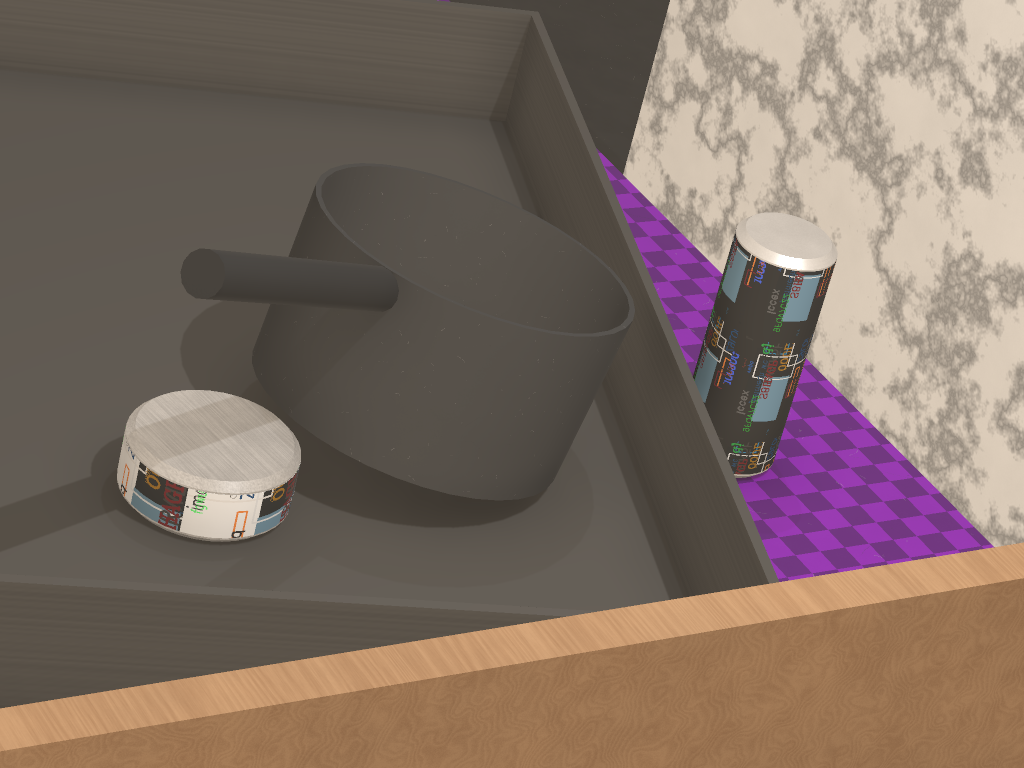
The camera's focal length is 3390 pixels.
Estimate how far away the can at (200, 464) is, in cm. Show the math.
Real span ≈ 8.4 cm
Endpoints: (121, 448), (295, 483)
Apparent span = sqrt((295 - 121)^2 + (483 - 448)^2) = 177 px
Distance from the camera = focal length * real span / apparent span = 3390 * 8.4 / 177 = 160.9 cm
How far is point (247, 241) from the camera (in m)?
1.852
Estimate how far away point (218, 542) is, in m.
1.607
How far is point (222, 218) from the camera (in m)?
1.867
